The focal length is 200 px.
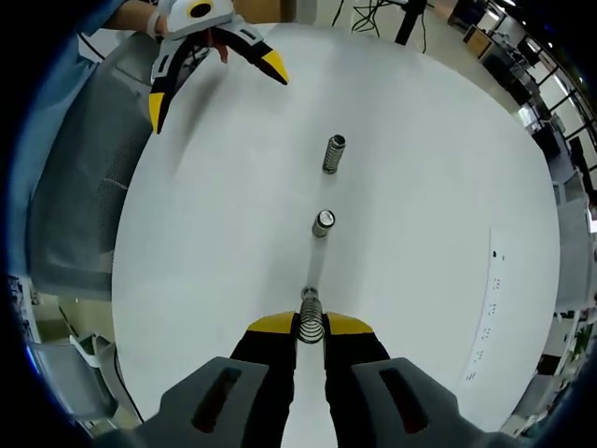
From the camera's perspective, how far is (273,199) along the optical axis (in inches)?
8.11

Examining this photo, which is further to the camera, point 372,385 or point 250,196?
point 250,196

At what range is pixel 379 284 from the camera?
0.195 m

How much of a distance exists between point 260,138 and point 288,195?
8.3 centimetres

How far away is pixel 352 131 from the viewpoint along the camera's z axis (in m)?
0.225

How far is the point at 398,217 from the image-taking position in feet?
0.683

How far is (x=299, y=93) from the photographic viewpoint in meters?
0.234

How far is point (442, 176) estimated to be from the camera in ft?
0.727

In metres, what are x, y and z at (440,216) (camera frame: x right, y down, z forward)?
(0.171, -0.015, 0.211)

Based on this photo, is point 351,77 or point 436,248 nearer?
point 436,248

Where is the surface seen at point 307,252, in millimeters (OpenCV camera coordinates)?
(1, 25, 198)

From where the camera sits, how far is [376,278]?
0.196 metres

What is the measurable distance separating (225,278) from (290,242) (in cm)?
7.9

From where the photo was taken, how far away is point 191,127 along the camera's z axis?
22.0 centimetres

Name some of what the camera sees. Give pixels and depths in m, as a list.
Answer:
- coiled steel spring [310, 329]: 0.105 m

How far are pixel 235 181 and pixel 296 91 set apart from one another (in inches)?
6.22

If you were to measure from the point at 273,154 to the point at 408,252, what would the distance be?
18.9 cm

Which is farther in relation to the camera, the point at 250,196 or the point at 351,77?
the point at 351,77
